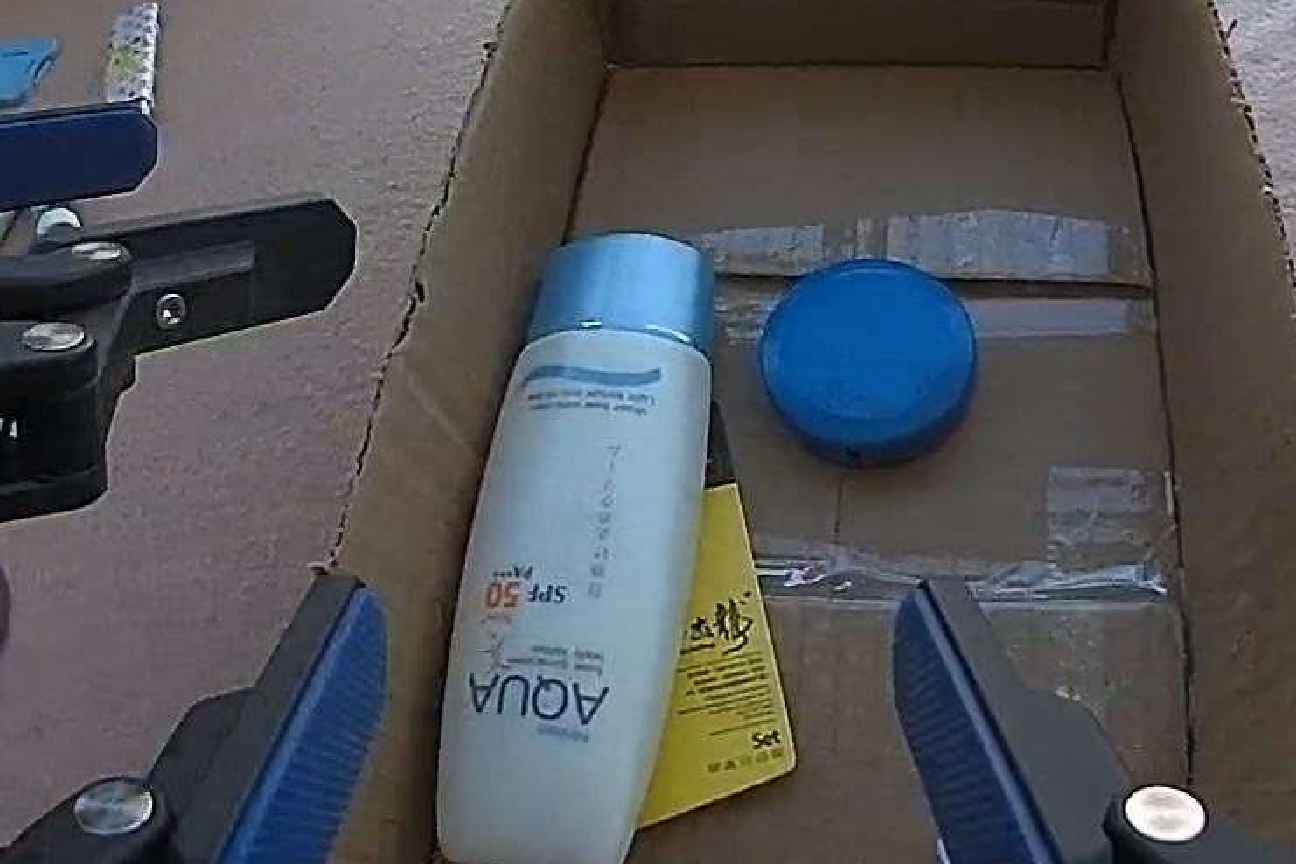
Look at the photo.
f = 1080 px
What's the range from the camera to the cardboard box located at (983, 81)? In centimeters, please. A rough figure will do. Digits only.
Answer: 29
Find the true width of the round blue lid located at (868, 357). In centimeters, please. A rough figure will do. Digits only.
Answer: 5
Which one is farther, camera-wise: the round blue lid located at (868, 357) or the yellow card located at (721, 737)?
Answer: round blue lid
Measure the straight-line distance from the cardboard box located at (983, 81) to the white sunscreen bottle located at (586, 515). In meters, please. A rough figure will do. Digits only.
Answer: 0.17
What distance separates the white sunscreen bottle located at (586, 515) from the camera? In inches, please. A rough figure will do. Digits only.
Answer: 8
